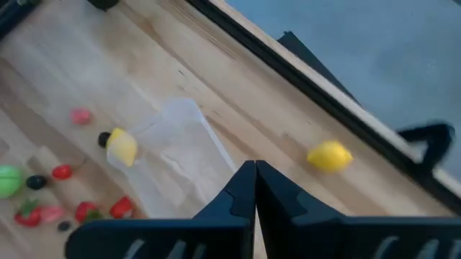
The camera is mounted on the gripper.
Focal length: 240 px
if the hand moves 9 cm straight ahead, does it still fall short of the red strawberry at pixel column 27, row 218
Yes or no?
Yes

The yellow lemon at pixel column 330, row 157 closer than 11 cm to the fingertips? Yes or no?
No

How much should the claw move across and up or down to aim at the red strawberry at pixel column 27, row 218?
Before approaching the red strawberry at pixel column 27, row 218, the arm must first move 33.5 cm left and 20.2 cm down.

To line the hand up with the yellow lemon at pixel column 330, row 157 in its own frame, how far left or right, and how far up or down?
To center the yellow lemon at pixel column 330, row 157 on the tool axis, the gripper moves 13.0 cm right and 10.5 cm down.

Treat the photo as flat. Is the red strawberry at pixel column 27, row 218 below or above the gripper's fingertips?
In the photo, the red strawberry at pixel column 27, row 218 is below the gripper's fingertips.

